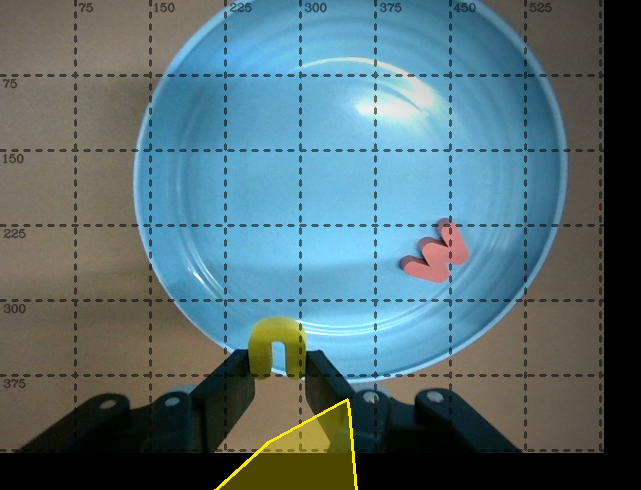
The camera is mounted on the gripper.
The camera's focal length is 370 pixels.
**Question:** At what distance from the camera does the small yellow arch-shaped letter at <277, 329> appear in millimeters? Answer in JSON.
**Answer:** {"result_mm": 146}

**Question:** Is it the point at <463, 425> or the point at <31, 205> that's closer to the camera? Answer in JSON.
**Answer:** {"result": "point at <463, 425>"}

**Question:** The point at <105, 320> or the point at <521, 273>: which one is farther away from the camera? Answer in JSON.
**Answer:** {"result": "point at <105, 320>"}

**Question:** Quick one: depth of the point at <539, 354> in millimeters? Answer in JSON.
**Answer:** {"result_mm": 225}

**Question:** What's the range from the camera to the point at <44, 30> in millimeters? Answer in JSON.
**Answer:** {"result_mm": 171}

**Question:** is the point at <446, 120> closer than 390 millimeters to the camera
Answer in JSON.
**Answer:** {"result": true}

